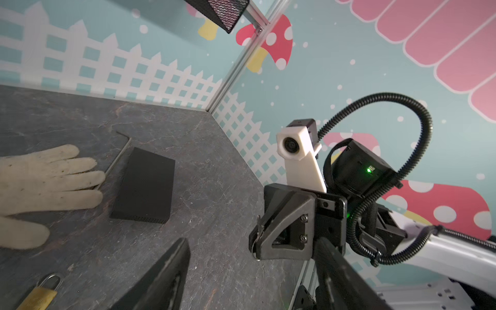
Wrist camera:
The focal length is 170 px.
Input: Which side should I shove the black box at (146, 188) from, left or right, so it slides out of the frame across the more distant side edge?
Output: Left.
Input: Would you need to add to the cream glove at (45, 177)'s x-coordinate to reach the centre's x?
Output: Yes.
